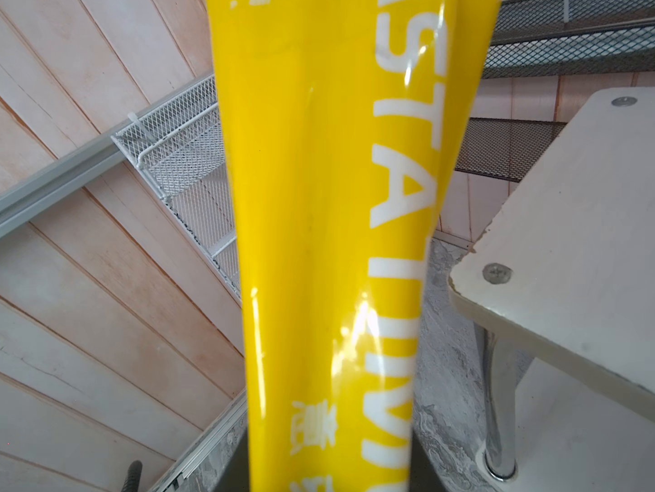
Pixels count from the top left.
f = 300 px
checking depth order, point (446,379) or the shelf seen at (635,224) nearer the camera? Answer: The shelf seen at (635,224)
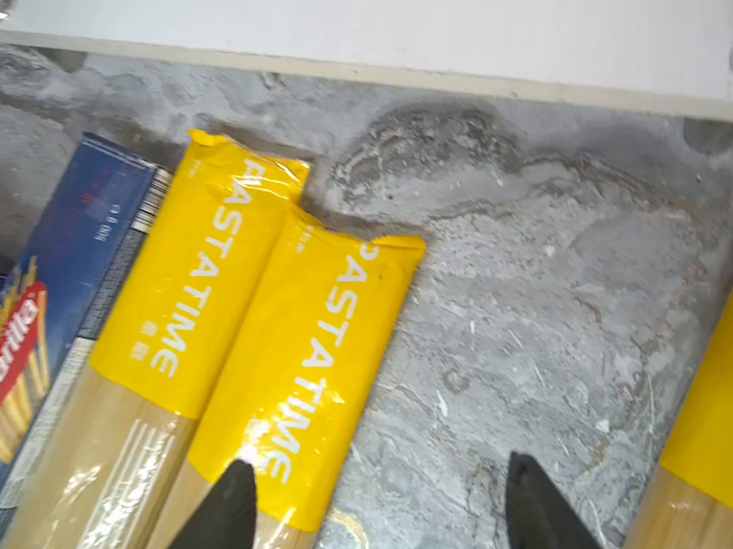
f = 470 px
checking depth order, point (388,251) or point (498,26) nearer the camera? Answer: Point (498,26)
